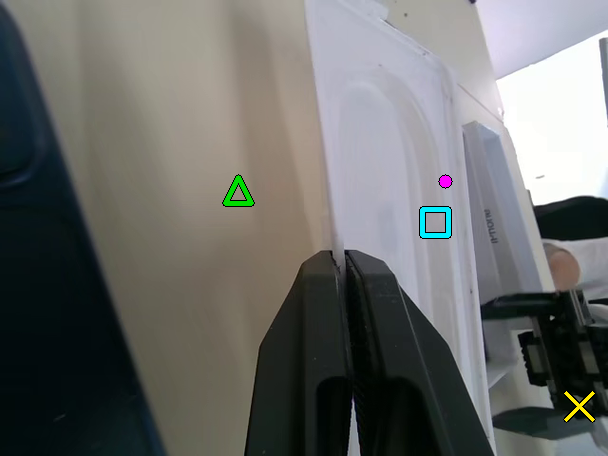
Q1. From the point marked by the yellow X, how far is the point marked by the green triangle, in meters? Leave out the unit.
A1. 0.258

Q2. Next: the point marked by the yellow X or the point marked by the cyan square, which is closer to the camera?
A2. point marked by the cyan square

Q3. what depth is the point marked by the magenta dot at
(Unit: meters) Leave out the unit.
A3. 0.173

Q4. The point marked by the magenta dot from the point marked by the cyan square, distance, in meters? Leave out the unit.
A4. 0.022

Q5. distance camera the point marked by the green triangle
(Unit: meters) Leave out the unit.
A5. 0.132

